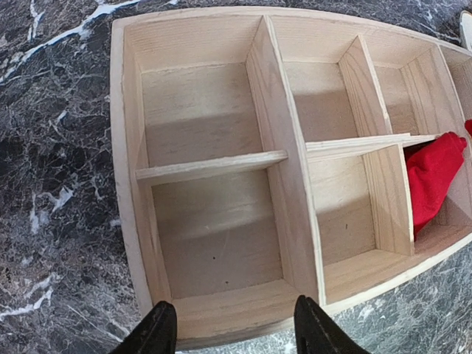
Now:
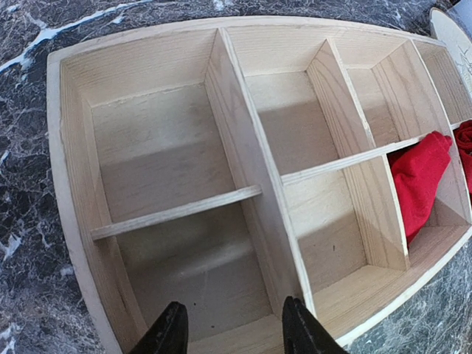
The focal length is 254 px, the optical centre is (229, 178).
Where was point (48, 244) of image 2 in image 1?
[100, 196]
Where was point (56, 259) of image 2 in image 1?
[107, 211]
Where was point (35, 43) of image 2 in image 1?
[94, 17]
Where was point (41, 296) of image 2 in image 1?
[87, 246]
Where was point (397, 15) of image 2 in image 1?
[429, 16]
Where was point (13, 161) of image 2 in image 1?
[71, 121]
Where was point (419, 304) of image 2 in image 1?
[431, 290]
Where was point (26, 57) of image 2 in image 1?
[84, 28]
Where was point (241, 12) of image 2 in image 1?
[286, 4]
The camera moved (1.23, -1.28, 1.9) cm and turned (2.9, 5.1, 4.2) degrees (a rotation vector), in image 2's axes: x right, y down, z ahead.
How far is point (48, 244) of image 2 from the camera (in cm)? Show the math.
Match in image 1: (100, 196)
Lens distortion: too large to triangulate
Estimated depth ≈ 11.6 cm
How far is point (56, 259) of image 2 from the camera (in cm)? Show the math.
Match in image 1: (107, 211)
Lens distortion: too large to triangulate
Estimated depth ≈ 11.5 cm
